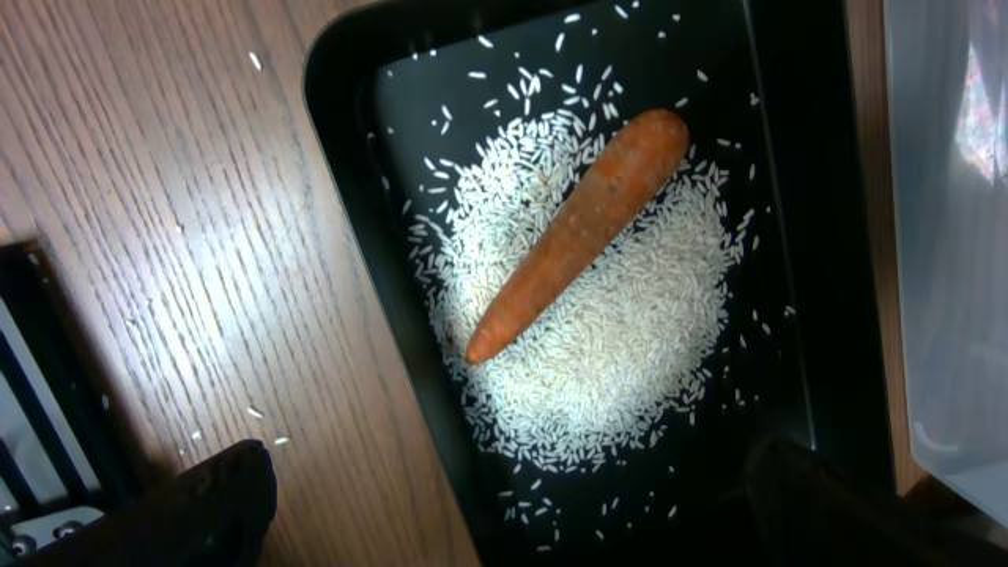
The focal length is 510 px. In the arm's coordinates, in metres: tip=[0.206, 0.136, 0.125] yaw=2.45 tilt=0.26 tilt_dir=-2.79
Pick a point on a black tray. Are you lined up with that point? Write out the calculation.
Black tray: pixel (355, 189)
Spot straight below the gripper: (465, 291)
Offset right in the picture ≈ -0.042 m
Offset up in the picture ≈ 0.044 m
Picture right, in the arm's axes = (cos(yaw), sin(yaw)) = (cos(2.45), sin(2.45)) = (-0.770, 0.638)
Picture up, in the arm's axes = (-sin(yaw), cos(yaw)) = (-0.638, -0.770)
Move = offset right * picture right + offset up * picture up = -0.042 * (-0.770, 0.638) + 0.044 * (-0.638, -0.770) = (0.004, -0.061) m
Target = tip + move = (0.206, 0.136) + (0.004, -0.061) = (0.210, 0.075) m
Distance to move = sqrt(0.004^2 + (-0.061)^2) = 0.061 m
Lined up (within 0.02 m)? 0.061 >= 0.02, so no
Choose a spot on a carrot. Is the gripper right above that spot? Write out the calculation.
Carrot: pixel (583, 229)
Spot straight below the gripper: (465, 291)
Offset right in the picture ≈ 0.045 m
Offset up in the picture ≈ 0.030 m
Picture right, in the arm's axes = (cos(yaw), sin(yaw)) = (cos(2.45), sin(2.45)) = (-0.770, 0.638)
Picture up, in the arm's axes = (-sin(yaw), cos(yaw)) = (-0.638, -0.770)
Move = offset right * picture right + offset up * picture up = 0.045 * (-0.770, 0.638) + 0.030 * (-0.638, -0.770) = (-0.054, 0.006) m
Target = tip + move = (0.206, 0.136) + (-0.054, 0.006) = (0.152, 0.142) m
Distance to move = sqrt((-0.054)^2 + 0.006^2) = 0.054 m
Lined up (within 0.02 m)? 0.054 >= 0.02, so no
